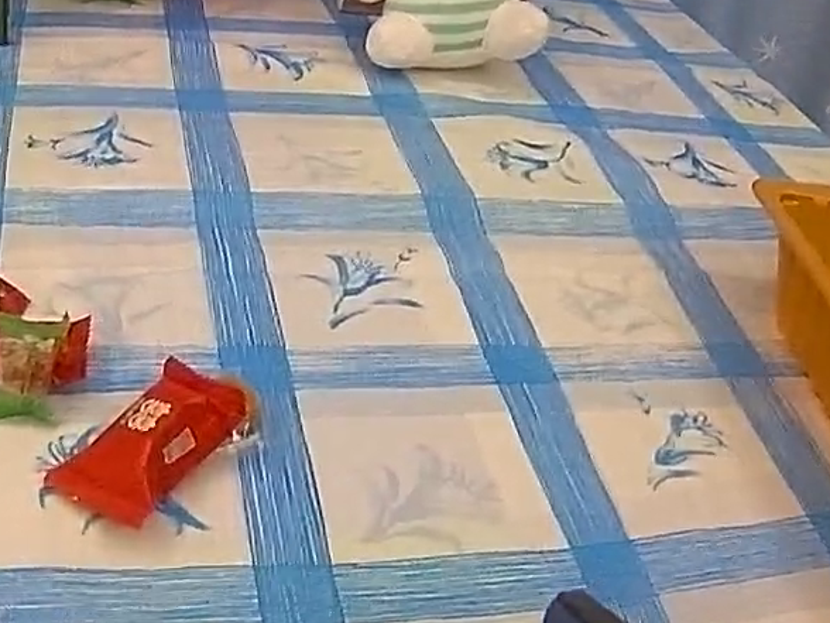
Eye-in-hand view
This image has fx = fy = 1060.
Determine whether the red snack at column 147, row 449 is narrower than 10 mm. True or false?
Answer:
false
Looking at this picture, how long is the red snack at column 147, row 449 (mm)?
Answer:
~66 mm
